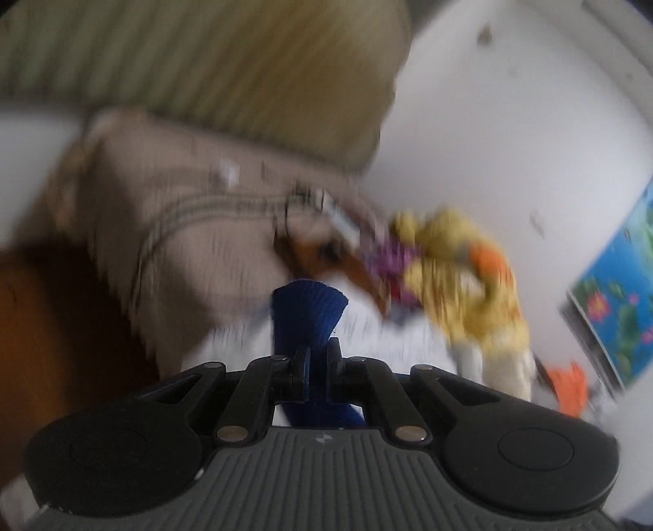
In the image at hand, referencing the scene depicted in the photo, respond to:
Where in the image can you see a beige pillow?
[184, 221]

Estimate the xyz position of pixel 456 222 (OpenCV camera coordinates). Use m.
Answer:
(0.388, -0.152, 0.819)

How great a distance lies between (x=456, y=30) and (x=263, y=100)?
141.7cm

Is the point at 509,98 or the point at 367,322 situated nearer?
the point at 367,322

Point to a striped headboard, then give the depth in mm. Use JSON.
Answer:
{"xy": [225, 70], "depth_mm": 611}

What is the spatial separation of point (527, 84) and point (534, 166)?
0.654 metres

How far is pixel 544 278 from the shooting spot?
1.746 meters

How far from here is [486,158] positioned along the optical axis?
1791 mm

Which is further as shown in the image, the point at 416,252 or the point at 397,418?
the point at 416,252

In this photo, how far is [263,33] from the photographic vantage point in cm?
58.3

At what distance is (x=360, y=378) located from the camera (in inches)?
3.90

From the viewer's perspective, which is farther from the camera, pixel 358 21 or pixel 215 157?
pixel 358 21

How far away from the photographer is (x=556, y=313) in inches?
68.06

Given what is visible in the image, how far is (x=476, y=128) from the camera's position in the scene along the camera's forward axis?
5.803 feet

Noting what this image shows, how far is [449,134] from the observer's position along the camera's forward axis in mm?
1859

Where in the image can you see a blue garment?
(308, 315)

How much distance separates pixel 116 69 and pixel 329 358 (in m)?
0.672

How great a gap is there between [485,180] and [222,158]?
6.201ft

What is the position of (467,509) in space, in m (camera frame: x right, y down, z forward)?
(0.025, 0.040, 0.036)

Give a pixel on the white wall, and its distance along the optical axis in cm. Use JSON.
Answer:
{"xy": [510, 123], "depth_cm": 165.4}

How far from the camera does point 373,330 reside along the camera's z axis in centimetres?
40.9
